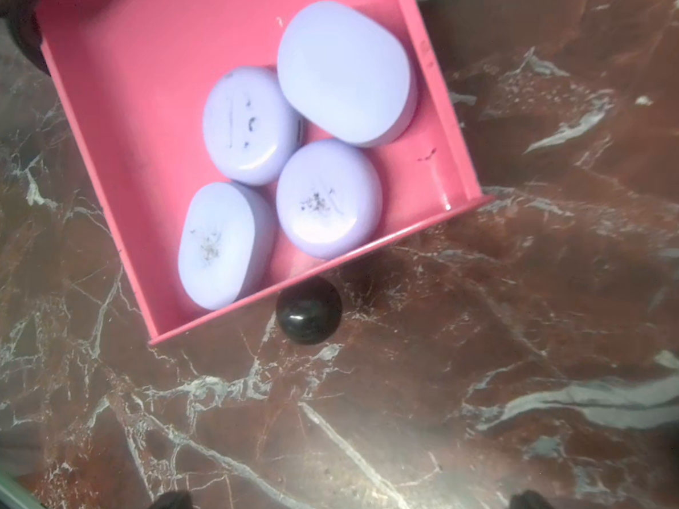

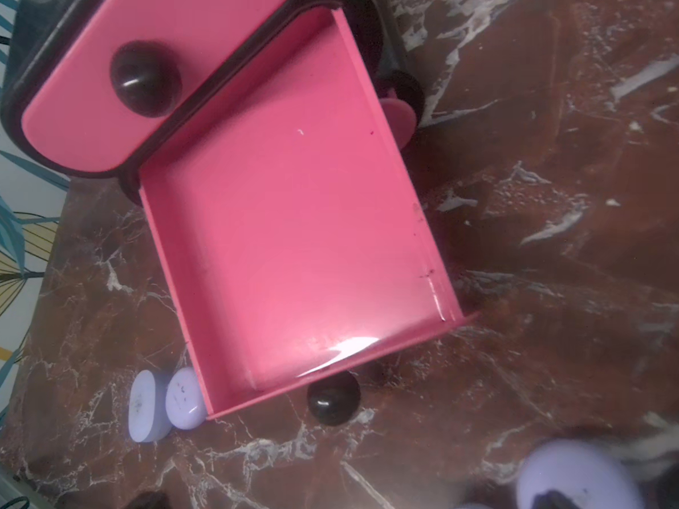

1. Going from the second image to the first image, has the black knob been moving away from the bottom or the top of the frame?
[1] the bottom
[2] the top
2
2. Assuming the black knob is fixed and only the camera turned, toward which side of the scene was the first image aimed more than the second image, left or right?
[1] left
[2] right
1
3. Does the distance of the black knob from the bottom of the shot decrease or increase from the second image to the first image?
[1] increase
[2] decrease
2
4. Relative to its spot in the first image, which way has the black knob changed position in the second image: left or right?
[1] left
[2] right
1
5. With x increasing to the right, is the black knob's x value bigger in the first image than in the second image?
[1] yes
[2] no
1
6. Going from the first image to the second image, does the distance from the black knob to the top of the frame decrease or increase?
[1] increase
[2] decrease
2
